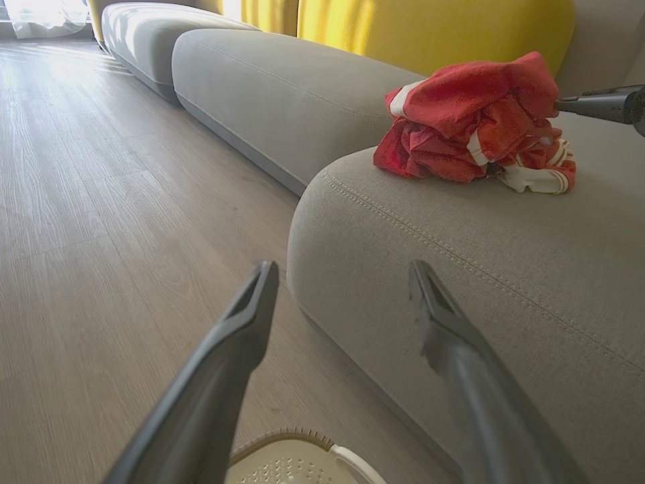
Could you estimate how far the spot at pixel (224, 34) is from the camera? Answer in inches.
Depth: 48.6 inches.
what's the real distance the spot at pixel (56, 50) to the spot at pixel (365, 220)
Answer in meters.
Roughly 3.113 meters in a straight line.
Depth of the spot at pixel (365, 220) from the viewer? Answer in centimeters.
It's about 40.2 centimeters away.
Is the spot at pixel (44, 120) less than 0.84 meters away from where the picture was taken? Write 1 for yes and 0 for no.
0
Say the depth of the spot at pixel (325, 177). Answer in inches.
18.3 inches.
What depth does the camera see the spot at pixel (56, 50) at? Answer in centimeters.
I'd estimate 238.9 centimeters.
